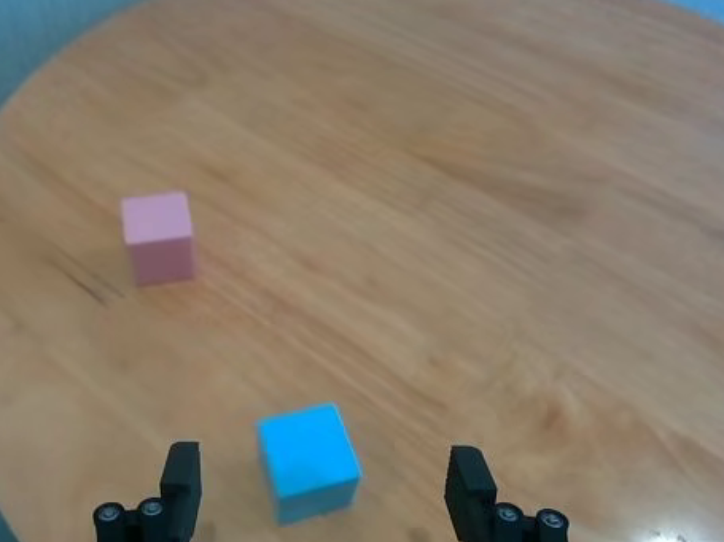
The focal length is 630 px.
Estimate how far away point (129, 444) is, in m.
0.251
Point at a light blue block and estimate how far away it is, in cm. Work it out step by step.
Location: (309, 458)
Edges: (298, 411), (324, 514)
Apparent span = sqrt((324 - 298)**2 + (514 - 411)**2) = 106 px
Actual span ~ 4.0 cm
Depth = focal length * actual span / apparent span = 630 * 4.0 / 106 = 23.8 cm
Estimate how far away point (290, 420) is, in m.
0.226
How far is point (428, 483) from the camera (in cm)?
24.7
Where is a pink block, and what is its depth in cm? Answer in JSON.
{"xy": [159, 236], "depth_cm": 28.1}
